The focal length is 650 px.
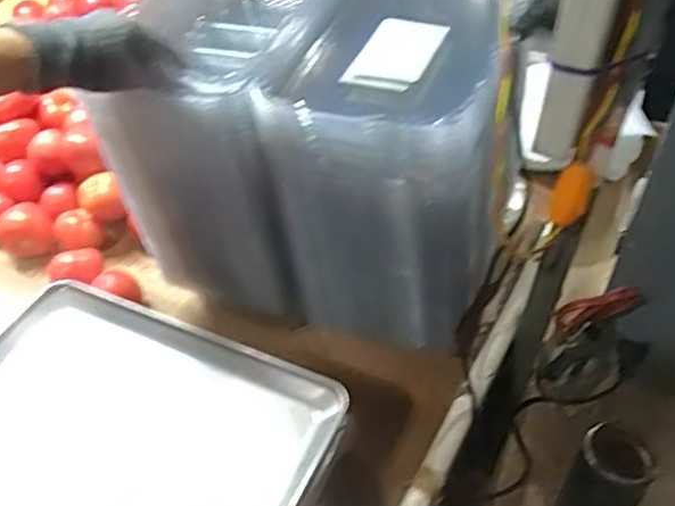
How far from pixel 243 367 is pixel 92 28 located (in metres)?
0.308

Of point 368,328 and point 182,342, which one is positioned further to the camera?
point 368,328

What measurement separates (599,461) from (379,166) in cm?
32.8

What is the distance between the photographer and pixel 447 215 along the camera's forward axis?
52.8 centimetres

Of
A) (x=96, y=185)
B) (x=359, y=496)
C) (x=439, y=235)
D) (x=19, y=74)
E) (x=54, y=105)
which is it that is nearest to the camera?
(x=19, y=74)

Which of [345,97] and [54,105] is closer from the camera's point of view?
[345,97]

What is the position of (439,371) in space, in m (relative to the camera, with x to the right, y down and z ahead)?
(0.114, 0.133, 0.726)

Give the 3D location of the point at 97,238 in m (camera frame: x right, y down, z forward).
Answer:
(-0.319, -0.019, 0.861)

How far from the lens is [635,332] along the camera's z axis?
2.396 ft

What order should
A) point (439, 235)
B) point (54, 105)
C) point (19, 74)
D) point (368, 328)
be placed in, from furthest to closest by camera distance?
1. point (54, 105)
2. point (368, 328)
3. point (439, 235)
4. point (19, 74)

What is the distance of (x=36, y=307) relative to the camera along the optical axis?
25.56 inches

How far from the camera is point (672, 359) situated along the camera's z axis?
729 millimetres

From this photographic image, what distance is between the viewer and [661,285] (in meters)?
0.680

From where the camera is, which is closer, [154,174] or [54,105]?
[154,174]

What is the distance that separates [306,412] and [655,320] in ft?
1.323

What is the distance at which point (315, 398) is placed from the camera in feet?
1.848

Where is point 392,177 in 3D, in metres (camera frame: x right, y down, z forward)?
(0.043, -0.059, 0.515)

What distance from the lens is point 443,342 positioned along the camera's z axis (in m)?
0.644

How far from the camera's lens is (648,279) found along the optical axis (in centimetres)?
68.4

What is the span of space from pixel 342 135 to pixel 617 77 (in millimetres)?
206

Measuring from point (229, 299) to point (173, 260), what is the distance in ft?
0.257

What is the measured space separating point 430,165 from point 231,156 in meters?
0.193

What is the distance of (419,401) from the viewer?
0.712 m
